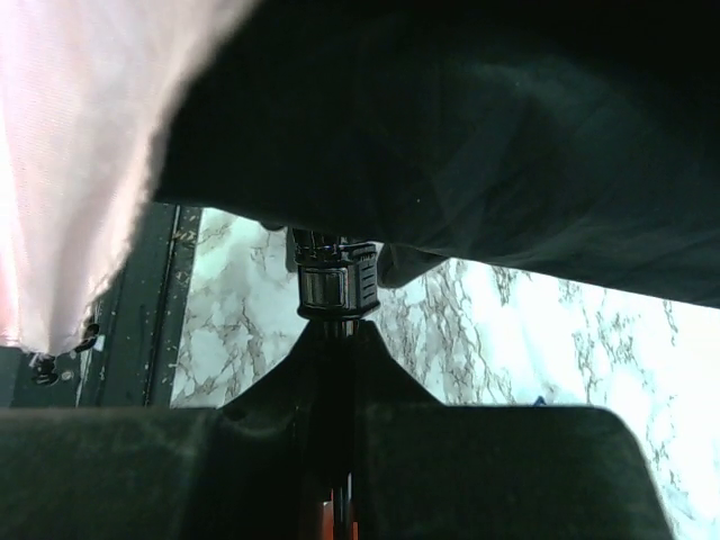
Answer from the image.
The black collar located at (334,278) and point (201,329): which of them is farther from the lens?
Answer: point (201,329)
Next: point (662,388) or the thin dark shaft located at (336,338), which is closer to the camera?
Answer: the thin dark shaft located at (336,338)
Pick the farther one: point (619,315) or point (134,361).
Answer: point (619,315)
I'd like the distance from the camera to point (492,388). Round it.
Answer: 53 cm
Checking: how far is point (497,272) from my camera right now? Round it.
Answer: 57 cm
